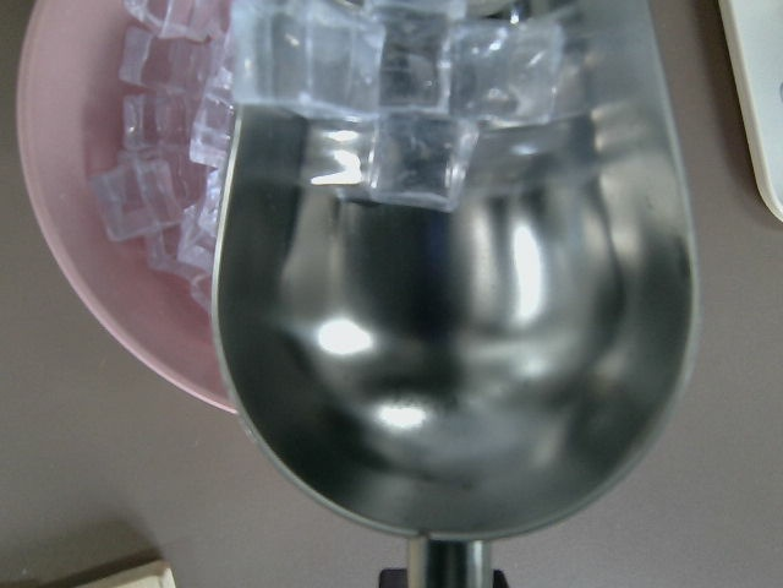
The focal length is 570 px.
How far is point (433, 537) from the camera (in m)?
0.110
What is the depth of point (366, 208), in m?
0.144
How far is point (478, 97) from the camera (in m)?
0.140
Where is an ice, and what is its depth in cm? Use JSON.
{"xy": [507, 64], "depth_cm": 13.9}
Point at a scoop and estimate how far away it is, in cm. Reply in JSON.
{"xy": [458, 374], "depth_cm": 13.9}
